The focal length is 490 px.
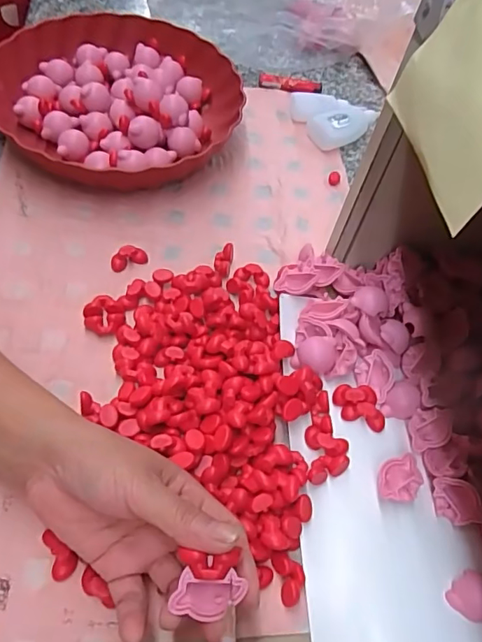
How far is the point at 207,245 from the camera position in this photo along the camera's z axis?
0.458 metres

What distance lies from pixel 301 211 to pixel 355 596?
0.338 m

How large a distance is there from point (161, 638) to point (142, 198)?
1.215ft

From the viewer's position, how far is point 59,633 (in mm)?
283

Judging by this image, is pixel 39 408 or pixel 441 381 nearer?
pixel 39 408

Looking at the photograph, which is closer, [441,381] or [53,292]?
[441,381]

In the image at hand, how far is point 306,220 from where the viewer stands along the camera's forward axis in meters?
0.481

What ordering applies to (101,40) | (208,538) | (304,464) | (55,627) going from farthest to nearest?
1. (101,40)
2. (304,464)
3. (55,627)
4. (208,538)

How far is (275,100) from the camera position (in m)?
0.597

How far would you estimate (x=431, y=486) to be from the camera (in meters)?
0.335

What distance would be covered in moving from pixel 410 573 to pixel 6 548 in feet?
0.849

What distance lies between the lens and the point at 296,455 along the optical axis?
344 mm

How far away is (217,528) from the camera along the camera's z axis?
0.240 m

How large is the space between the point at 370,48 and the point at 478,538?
0.574 metres

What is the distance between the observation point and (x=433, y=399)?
0.365 m

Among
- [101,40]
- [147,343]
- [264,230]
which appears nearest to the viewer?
[147,343]

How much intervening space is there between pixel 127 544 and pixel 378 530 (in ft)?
0.546

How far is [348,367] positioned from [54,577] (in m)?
0.243

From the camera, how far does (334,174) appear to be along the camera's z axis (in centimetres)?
52.3

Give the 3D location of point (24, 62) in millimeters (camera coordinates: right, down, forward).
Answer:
(-228, -272, 530)

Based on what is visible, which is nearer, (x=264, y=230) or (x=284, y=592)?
(x=284, y=592)

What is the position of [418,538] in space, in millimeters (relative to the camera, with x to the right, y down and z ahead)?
(119, 146, 325)

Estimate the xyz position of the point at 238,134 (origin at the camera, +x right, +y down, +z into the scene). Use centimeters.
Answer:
(-0.2, -20.0, 53.9)
